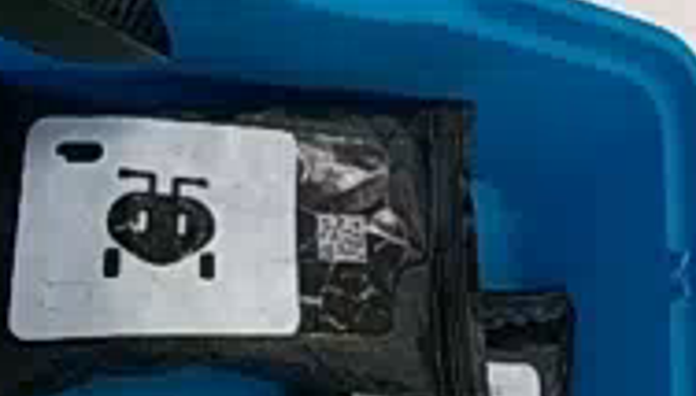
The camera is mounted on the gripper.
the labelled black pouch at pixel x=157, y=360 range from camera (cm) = 20
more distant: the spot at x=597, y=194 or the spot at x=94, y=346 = spot at x=597, y=194
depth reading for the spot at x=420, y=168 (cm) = 23
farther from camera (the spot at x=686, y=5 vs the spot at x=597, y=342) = spot at x=686, y=5
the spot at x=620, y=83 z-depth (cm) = 23
